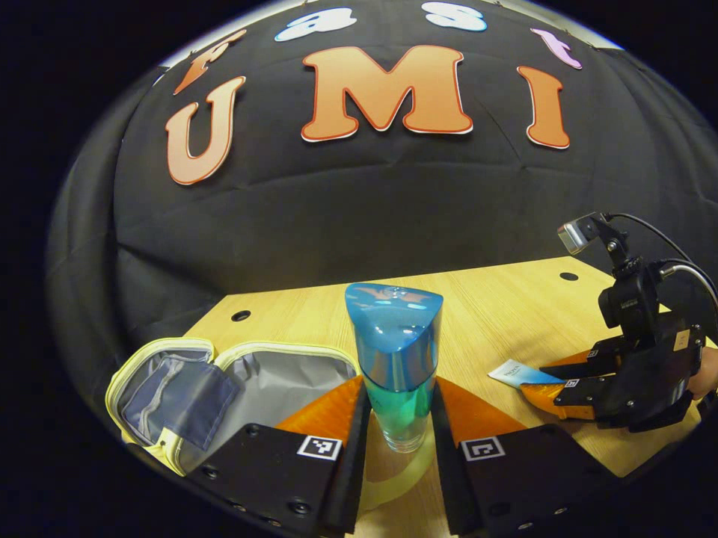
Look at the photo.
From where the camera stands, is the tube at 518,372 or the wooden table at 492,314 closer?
The tube.

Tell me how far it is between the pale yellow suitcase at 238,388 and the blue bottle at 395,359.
35.1 cm.

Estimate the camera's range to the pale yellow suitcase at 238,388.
30.1 cm.

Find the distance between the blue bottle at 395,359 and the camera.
8.2 cm.

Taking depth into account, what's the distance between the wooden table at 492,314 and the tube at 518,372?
18.6 cm.

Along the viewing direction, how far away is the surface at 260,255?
64.6 cm.

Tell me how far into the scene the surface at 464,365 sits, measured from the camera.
31.5 cm.

